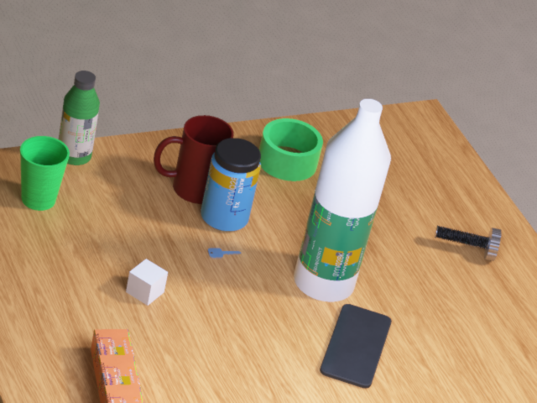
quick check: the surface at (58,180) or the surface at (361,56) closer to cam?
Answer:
the surface at (58,180)
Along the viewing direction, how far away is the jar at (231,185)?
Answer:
8.5 ft
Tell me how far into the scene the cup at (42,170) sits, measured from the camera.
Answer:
8.3 ft
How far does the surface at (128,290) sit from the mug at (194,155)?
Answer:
0.8 ft
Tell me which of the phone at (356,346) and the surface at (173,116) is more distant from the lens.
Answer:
the surface at (173,116)
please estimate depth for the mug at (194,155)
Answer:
8.6 ft
